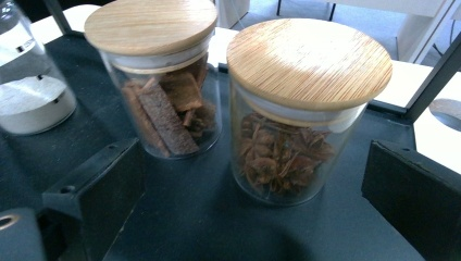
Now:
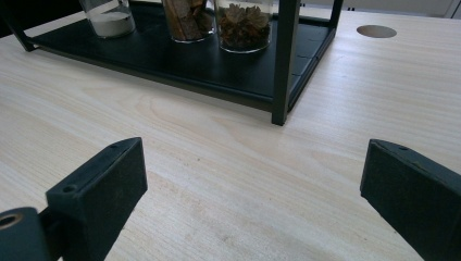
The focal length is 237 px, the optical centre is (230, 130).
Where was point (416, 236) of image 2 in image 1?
on the gripper
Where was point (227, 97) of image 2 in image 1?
out of view
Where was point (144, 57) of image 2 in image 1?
hidden
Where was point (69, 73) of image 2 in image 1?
out of view
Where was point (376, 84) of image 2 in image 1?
out of view
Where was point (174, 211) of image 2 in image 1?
out of view
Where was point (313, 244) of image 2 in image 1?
out of view
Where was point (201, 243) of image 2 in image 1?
out of view
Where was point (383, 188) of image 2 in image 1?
on the gripper
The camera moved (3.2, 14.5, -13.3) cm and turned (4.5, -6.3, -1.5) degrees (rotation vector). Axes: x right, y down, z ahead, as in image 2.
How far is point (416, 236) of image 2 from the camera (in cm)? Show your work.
In image 1: it moves with the camera, so can't triangulate
Depth ≈ 7.2 cm
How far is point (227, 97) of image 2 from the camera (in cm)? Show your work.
In image 1: out of view, so can't triangulate
Depth ≈ 22.0 cm
